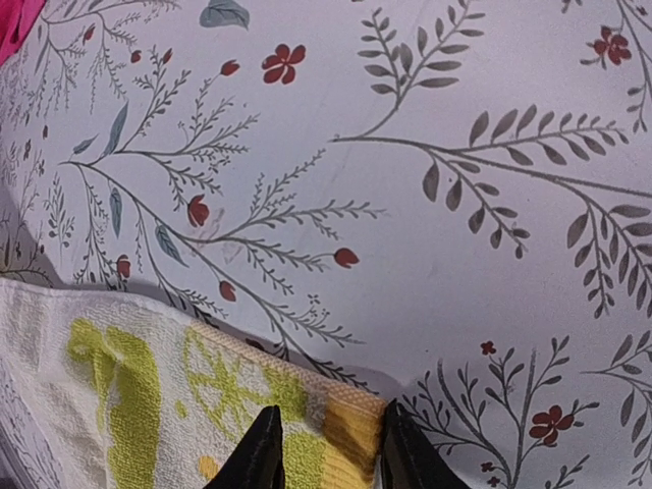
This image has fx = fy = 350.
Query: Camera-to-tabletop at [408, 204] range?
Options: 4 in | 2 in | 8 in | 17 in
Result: 4 in
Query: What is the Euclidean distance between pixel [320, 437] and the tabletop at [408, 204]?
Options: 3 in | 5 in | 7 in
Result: 3 in
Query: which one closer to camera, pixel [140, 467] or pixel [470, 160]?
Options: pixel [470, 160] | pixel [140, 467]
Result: pixel [470, 160]
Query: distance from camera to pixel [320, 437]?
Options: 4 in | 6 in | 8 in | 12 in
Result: 4 in
